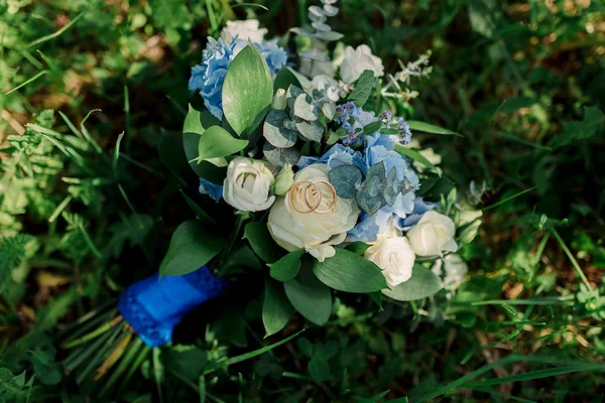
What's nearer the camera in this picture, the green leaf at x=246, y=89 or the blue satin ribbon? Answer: The green leaf
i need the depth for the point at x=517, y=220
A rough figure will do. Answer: 70 cm
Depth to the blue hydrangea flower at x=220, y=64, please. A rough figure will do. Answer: 53 cm
